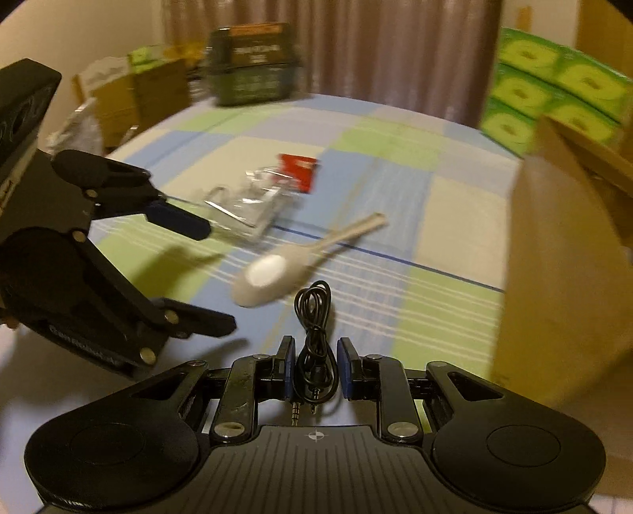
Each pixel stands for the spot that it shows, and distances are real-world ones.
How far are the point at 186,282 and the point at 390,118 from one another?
464mm

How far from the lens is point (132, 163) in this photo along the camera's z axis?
0.362 m

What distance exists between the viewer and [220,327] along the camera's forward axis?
16.0cm

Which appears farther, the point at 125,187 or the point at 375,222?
the point at 375,222

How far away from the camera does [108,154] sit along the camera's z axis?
897 mm

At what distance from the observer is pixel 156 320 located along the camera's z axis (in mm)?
121

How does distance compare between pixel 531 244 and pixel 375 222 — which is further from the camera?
pixel 375 222

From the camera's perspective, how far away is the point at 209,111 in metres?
0.499

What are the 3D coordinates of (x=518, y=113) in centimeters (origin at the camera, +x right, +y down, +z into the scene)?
(37.0, -29.0, 38.4)

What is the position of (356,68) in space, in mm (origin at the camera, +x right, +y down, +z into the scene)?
(192, -945, 1121)

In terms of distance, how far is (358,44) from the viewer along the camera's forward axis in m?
1.032

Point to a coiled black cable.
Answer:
(314, 348)

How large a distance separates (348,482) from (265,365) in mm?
63

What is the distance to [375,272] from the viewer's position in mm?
230

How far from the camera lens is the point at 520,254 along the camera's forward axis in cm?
20.2

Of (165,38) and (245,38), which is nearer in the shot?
(245,38)

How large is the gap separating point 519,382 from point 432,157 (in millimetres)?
349

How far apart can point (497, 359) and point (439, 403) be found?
0.126 metres
